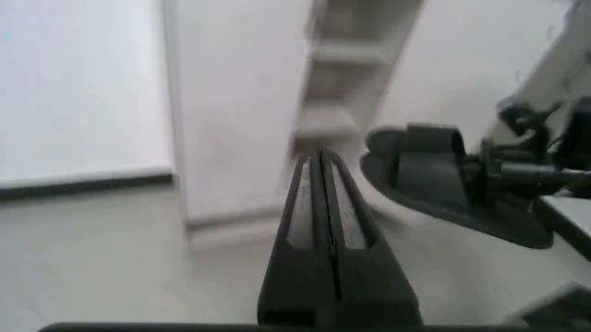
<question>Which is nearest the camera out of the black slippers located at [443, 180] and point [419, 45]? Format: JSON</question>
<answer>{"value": "black slippers located at [443, 180]"}</answer>
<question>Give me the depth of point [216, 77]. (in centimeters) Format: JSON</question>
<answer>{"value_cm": 39.9}</answer>
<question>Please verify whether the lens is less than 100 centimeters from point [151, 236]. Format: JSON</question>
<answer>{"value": true}</answer>
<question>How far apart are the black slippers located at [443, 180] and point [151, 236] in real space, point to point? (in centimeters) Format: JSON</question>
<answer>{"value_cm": 64.6}</answer>
